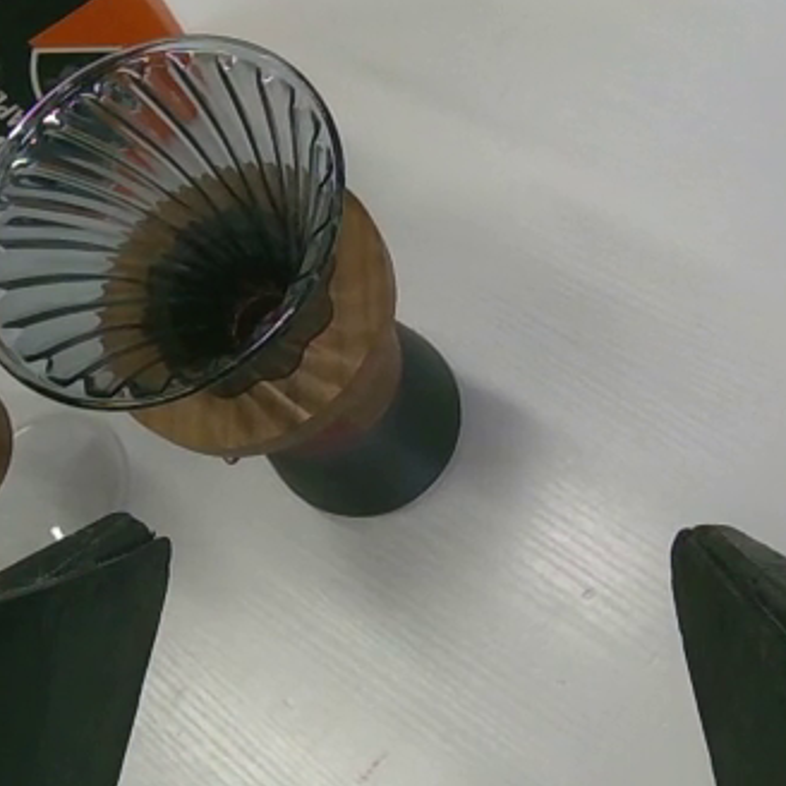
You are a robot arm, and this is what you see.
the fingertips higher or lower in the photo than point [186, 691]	higher
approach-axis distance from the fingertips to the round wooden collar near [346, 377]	112 mm
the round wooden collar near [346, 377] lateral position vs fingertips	24 mm left
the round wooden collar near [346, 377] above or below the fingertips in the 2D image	above
